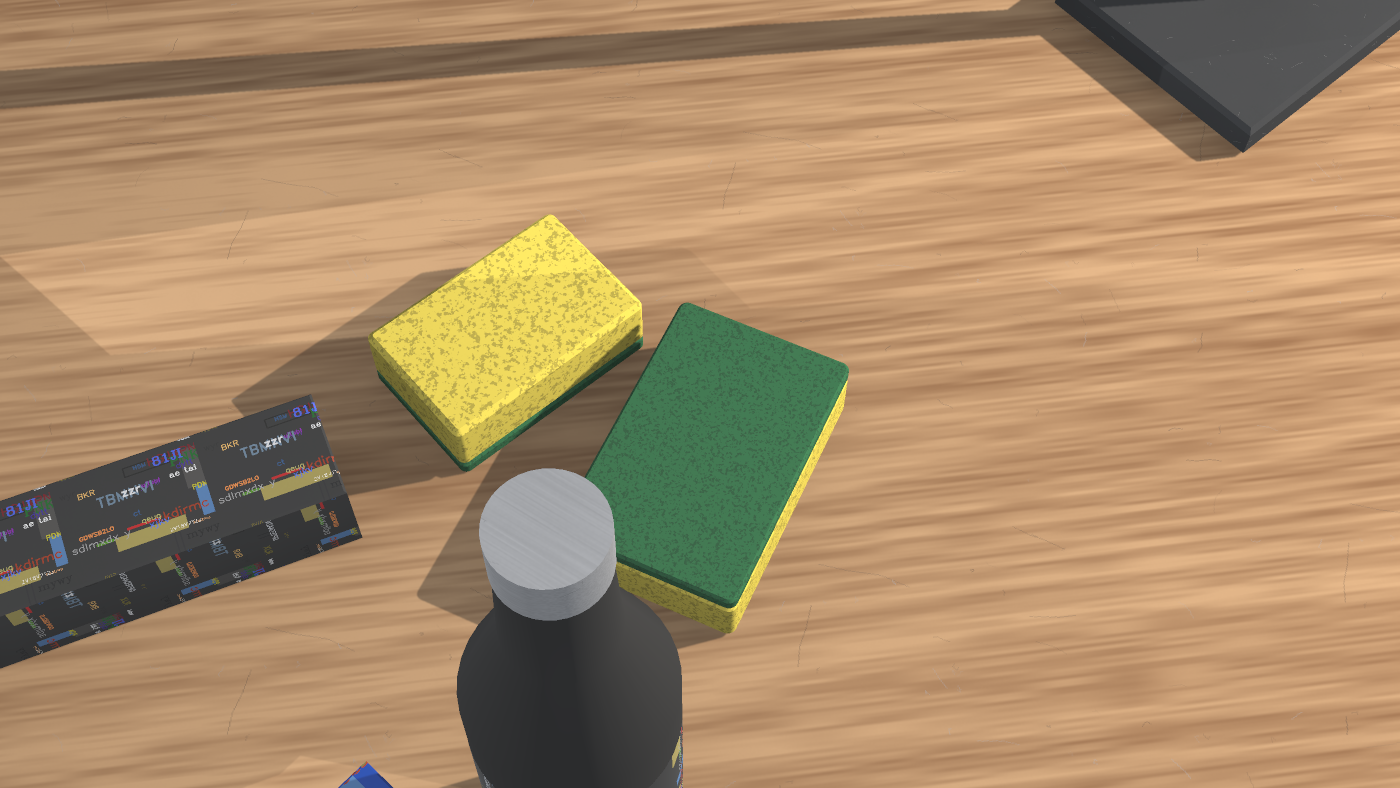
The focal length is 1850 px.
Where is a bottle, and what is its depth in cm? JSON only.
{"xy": [566, 651], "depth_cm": 43.4}
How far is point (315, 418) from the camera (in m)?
0.647
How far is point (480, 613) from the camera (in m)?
0.650
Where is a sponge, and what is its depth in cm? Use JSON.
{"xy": [713, 461], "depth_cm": 64.8}
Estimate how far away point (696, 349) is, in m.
0.671
